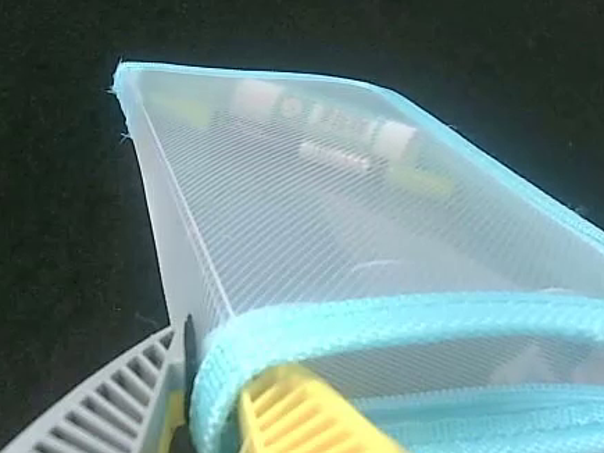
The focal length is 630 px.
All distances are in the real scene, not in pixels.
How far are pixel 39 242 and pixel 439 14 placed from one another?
0.914 ft

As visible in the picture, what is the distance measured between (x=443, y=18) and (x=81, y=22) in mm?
224

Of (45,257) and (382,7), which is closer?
(45,257)

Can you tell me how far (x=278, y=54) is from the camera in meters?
0.381

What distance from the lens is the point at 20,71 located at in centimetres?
35.7

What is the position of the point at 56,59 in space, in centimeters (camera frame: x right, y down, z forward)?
(-14.3, -9.7, 36.4)

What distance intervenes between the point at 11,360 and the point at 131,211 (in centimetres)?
9.0

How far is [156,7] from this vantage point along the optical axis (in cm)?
39.3

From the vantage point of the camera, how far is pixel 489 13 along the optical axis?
41.3 centimetres

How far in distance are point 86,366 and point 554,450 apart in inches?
7.79

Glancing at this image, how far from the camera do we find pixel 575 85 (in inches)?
15.08

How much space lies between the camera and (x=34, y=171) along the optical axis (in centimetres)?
32.2

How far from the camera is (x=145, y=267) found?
11.69 inches

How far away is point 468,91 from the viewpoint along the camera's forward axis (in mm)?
375

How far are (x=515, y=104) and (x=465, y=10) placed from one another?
81mm

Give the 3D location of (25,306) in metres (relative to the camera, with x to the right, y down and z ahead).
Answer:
(-0.127, 0.037, 0.282)

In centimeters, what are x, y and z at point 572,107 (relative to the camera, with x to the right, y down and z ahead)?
(15.6, -6.8, 37.3)

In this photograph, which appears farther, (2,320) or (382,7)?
(382,7)

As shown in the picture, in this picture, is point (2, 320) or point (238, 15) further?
point (238, 15)

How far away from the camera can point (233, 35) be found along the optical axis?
0.387m

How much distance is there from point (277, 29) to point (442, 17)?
105 millimetres
